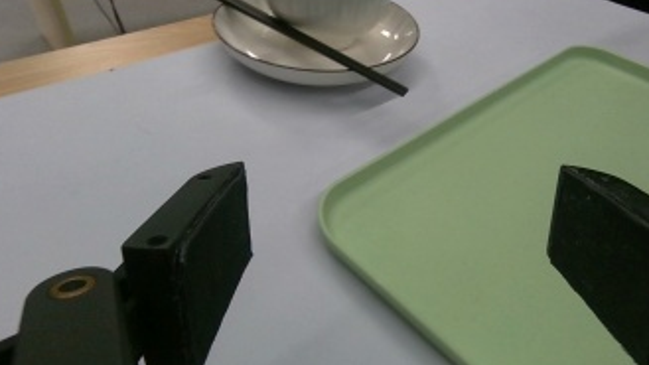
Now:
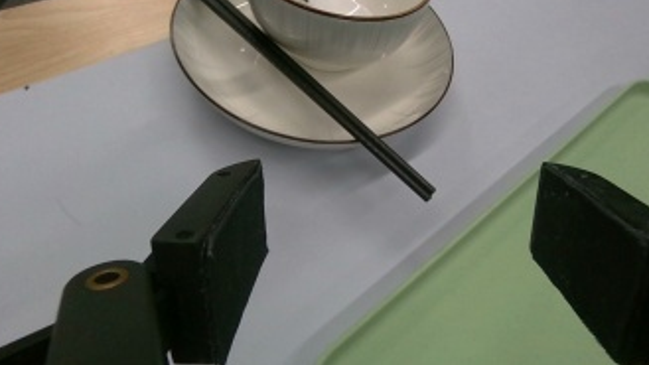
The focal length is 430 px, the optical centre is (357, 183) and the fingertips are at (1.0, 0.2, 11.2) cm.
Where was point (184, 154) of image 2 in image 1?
[223, 98]
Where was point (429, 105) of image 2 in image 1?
[403, 50]
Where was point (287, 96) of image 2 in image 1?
[298, 57]
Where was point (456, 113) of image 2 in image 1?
[428, 71]
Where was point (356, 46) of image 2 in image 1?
[343, 12]
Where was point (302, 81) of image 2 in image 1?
[307, 41]
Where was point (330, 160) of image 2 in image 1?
[331, 100]
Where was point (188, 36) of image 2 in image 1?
[224, 30]
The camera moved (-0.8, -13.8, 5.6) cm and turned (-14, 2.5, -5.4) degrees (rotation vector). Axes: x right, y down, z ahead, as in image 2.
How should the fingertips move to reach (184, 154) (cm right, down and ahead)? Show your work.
Match in image 1: (223, 98)
Lens distortion: small
Corrected for the turn = (223, 98) rotated by (14, -2.5, 5.4) degrees = (204, -36)
Parallax in y = -36 − 154 = -190 px
Pixels from centre = -36 − 183 = -219 px
Depth = (focal length × move down − pixels from centre × move ahead) ÷ parallax = (430 × (-13.8) − (-219) × 5.6) ÷ (-190) = (-5934 − (-1226.4)) ÷ (-190) = -4707.6 ÷ (-190) = 24.8 cm
Right of the camera = (x − centre x) × depth ÷ focal length = (184 − 357) × 24.8 ÷ 430 = -10.0 cm
Down from the camera = (y − centre y) × depth ÷ focal length = (154 − 183) × 24.8 ÷ 430 = -1.7 cm
Offset = (right, down, depth) − fingertips = (-10.0, -1.7, 24.8) − (1.0, 0.2, 11.2) = (-11.0, -1.9, 13.6) cm
Between the fingers? no
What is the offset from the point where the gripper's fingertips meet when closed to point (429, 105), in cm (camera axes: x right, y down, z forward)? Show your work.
Match in image 1: (403, 50)
Lens distortion: small
Corrected for the turn = (403, 50) rotated by (14, -2.5, 5.4) degrees = (407, -71)
Parallax in y = -71 − 105 = -176 px
Pixels from centre = -71 − 183 = -254 px
Depth = (focal length × move down − pixels from centre × move ahead) ÷ parallax = (430 × (-13.8) − (-254) × 5.6) ÷ (-176) = (-5934 − (-1422.4)) ÷ (-176) = -4511.6 ÷ (-176) = 25.6 cm
Right of the camera = (x − centre x) × depth ÷ focal length = (429 − 357) × 25.6 ÷ 430 = 4.3 cm
Down from the camera = (y − centre y) × depth ÷ focal length = (105 − 183) × 25.6 ÷ 430 = -4.6 cm
Offset = (right, down, depth) − fingertips = (4.3, -4.6, 25.6) − (1.0, 0.2, 11.2) = (3.3, -4.8, 14.4) cm
Between the fingers? no
